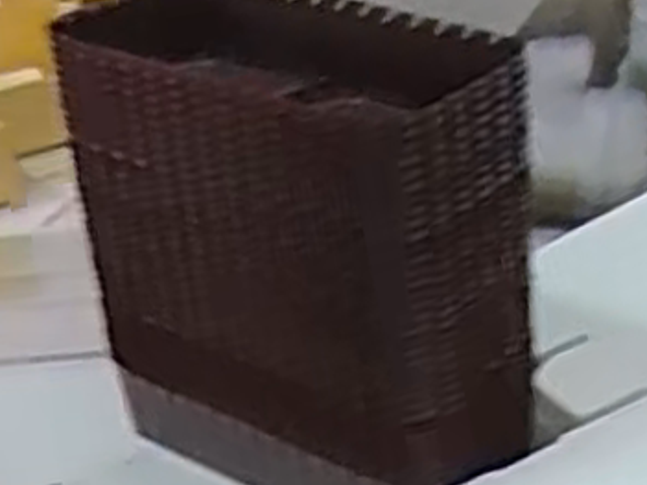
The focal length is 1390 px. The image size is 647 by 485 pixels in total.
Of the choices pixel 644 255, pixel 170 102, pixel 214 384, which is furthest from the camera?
pixel 644 255

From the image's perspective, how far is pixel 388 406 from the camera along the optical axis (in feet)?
1.073

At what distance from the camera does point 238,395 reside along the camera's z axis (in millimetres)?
358

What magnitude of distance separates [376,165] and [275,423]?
0.090 metres

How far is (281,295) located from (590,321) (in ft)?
0.331

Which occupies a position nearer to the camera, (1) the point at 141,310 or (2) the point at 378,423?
(2) the point at 378,423

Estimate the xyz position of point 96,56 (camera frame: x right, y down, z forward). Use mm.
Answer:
(-53, -44, 333)

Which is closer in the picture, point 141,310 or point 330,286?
point 330,286

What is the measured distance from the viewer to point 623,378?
361 millimetres

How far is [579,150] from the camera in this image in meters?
0.487

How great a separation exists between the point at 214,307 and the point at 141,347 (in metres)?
0.035

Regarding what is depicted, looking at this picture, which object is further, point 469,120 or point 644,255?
point 644,255

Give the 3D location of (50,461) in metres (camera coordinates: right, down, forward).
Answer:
(-0.076, 0.062, 0.400)

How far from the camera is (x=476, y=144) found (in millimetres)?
300

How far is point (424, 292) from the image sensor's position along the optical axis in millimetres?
309

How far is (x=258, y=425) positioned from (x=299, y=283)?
0.163 feet

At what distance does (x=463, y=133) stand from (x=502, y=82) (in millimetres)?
17

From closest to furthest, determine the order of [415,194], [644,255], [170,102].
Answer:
1. [415,194]
2. [170,102]
3. [644,255]

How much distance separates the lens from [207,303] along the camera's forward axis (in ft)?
1.156

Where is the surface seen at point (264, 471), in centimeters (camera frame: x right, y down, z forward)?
(-1.5, 6.0, 36.6)

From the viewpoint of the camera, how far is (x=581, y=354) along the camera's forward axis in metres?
0.376

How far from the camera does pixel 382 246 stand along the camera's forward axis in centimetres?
30.5

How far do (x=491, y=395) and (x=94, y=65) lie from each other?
4.82 inches
